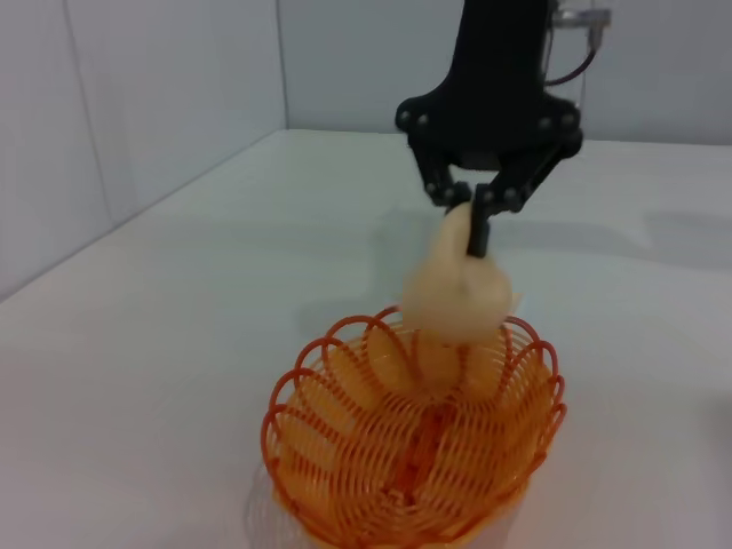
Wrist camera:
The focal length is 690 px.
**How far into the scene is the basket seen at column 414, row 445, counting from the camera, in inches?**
14.2 inches.

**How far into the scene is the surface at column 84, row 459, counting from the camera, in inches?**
14.4 inches.

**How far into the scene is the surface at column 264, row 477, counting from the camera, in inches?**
13.8 inches.

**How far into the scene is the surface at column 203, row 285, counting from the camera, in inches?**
21.2 inches.

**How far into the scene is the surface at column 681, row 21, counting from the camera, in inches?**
30.5 inches.

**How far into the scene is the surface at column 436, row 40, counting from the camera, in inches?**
33.3 inches.

